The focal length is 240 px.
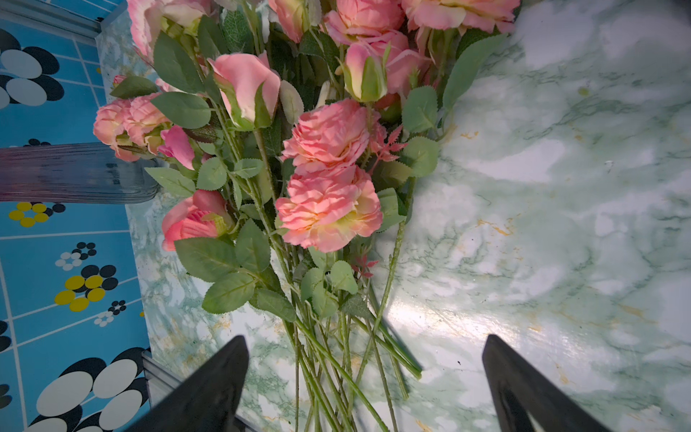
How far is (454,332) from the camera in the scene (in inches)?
9.21

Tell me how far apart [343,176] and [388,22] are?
11.5cm

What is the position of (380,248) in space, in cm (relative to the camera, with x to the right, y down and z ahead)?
(2.3, 3.6, 25.7)

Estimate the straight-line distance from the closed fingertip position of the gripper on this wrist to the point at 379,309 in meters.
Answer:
0.16

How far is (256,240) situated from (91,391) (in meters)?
0.69

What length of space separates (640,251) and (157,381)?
2.816 feet

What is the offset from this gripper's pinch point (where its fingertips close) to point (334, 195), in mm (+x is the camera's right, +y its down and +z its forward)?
(-16, -60, 60)

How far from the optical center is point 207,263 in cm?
24.0

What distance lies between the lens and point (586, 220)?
0.18 meters

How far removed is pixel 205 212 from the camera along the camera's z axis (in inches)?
9.92

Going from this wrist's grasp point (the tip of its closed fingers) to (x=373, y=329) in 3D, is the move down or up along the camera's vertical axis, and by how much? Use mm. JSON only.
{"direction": "down", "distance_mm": 66}

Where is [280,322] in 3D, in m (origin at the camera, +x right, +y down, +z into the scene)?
(-0.112, 0.148, 0.344)

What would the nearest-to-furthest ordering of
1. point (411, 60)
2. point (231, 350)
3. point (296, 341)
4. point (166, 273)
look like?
1. point (231, 350)
2. point (411, 60)
3. point (296, 341)
4. point (166, 273)

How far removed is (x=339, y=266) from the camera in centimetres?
20.1

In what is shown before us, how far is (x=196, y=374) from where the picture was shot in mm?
76

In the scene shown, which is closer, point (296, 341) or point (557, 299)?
point (557, 299)

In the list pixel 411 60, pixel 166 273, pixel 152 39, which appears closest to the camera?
pixel 411 60

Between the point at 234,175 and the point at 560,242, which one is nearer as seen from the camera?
the point at 560,242

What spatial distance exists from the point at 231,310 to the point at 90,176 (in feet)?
1.27

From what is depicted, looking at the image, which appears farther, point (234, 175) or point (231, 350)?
point (234, 175)

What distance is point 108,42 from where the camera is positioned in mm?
483

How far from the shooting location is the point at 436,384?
0.25 meters

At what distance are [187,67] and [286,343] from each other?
32.7 centimetres

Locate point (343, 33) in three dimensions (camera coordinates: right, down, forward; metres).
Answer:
(-0.012, -0.128, 0.187)

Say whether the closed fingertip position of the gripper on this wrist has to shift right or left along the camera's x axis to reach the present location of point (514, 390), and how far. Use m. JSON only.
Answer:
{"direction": "right", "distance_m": 0.045}

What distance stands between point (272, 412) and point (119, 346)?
500 mm

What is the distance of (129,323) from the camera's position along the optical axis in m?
0.60
